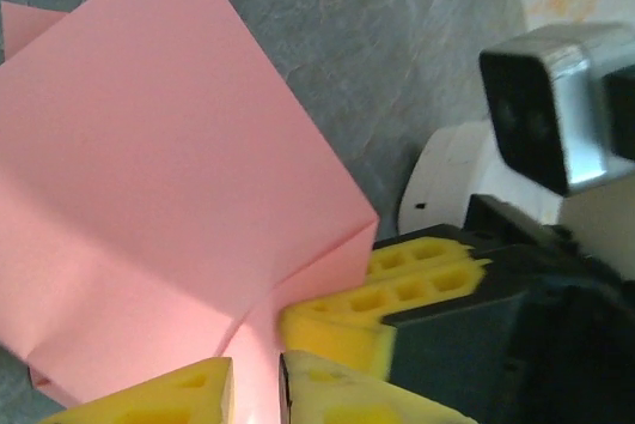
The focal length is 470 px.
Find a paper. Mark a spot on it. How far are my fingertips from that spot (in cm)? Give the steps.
Where the fingertips would meet: at (257, 376), depth ≈ 9.4 cm
Paper: at (120, 204), depth ≈ 12.6 cm
Forward = object depth − fingertip depth = 12.6 − 9.4 = 3.2 cm
Right of the fingertips ≈ -3.6 cm
Down from the fingertips ≈ -3.4 cm
Straight-line distance = √(forward² + right² + down²) = √(3.2² + (-3.6)² + (-3.4)²) = 5.9 cm
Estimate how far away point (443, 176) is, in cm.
24.4
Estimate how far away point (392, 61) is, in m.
0.269
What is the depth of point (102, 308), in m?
0.125
